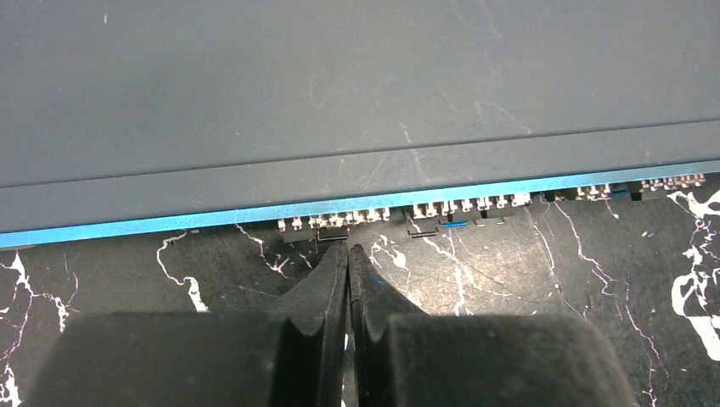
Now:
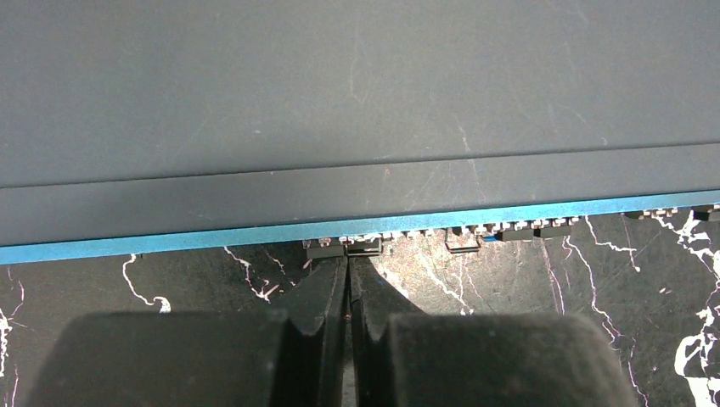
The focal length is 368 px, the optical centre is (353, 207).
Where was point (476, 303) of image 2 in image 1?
[468, 260]
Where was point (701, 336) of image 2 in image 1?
[693, 275]
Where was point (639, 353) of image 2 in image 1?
[635, 296]
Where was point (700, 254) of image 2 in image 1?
[673, 197]
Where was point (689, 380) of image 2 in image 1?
[691, 319]
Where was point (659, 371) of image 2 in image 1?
[658, 313]
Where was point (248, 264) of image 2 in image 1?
[261, 242]
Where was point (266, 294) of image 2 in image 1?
[279, 267]
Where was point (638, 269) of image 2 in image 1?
[616, 216]
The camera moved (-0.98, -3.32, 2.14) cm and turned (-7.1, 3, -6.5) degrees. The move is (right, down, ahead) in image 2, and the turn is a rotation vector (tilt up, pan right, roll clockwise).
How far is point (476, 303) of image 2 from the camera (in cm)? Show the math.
Same point in image 1: (468, 260)
Lens distortion: small
With the camera's turn undone = (468, 260) rotated by (7.1, -3, 6.5) degrees = (442, 225)
Parallax in y = 225 - 303 = -78 px
Pixels from centre = 225 - 207 = 18 px
Depth = (focal length * move down - pixels from centre * move ahead) / parallax = (368 * (-3.32) - 18 * 2.14) / (-78) = (-1221.76 - 38.52) / (-78) = -1260.28 / (-78) = 16.2 cm
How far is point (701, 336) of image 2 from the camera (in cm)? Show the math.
Same point in image 1: (693, 275)
Lens distortion: small
With the camera's turn undone = (693, 275) rotated by (7.1, -3, 6.5) degrees = (646, 261)
Parallax in y = 261 - 336 = -75 px
Pixels from centre = 261 - 207 = 54 px
Depth = (focal length * move down - pixels from centre * move ahead) / parallax = (368 * (-3.32) - 54 * 2.14) / (-75) = (-1221.76 - 115.56) / (-75) = -1337.32 / (-75) = 17.8 cm
